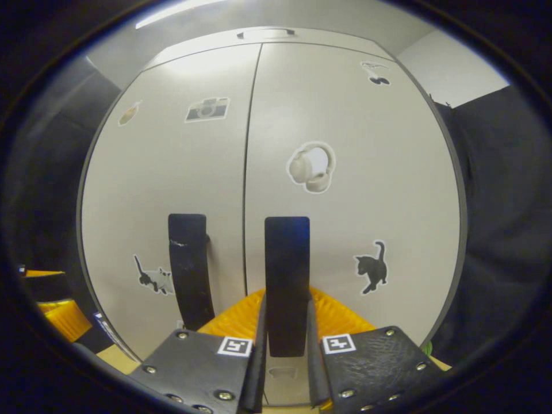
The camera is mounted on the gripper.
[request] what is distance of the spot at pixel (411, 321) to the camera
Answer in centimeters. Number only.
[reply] 12.6
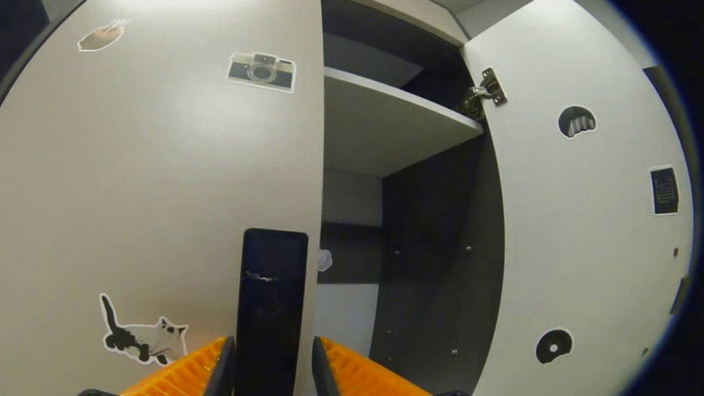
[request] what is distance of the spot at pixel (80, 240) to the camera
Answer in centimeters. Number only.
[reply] 10.0
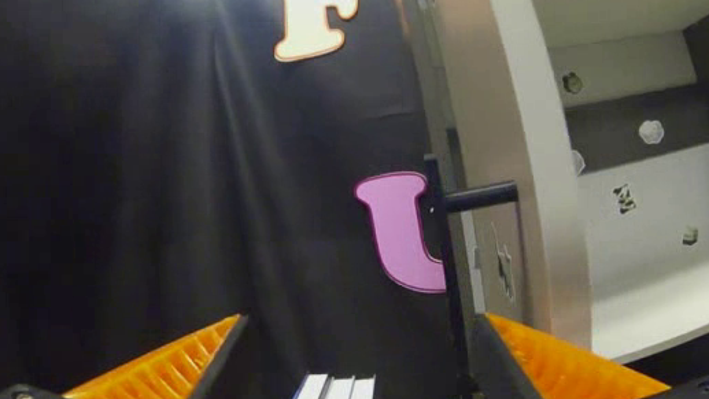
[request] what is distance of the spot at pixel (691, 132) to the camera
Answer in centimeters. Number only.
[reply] 19.5
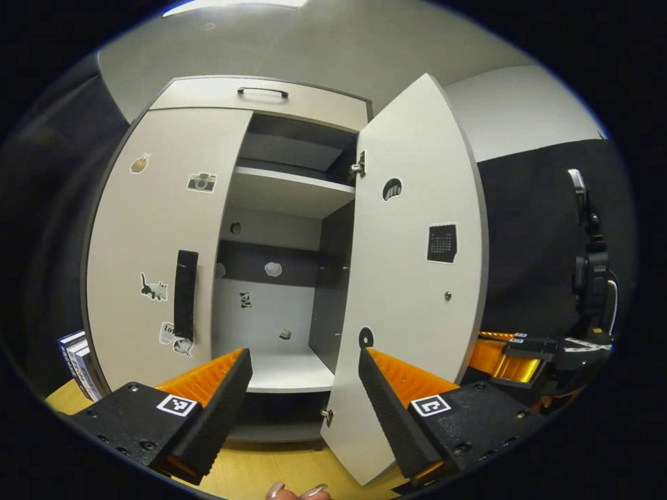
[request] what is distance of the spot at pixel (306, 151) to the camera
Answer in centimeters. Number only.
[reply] 54.5
